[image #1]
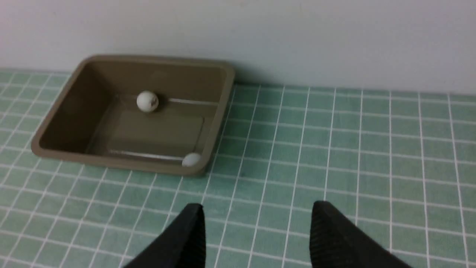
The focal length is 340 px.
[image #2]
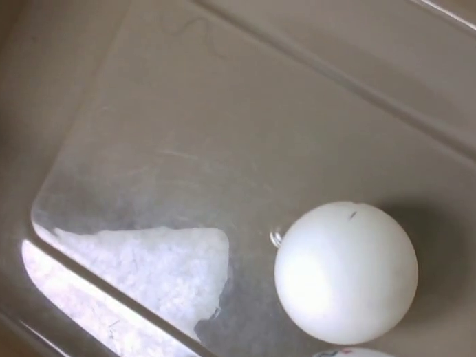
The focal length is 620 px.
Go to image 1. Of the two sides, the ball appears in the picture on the left.
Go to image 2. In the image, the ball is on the right.
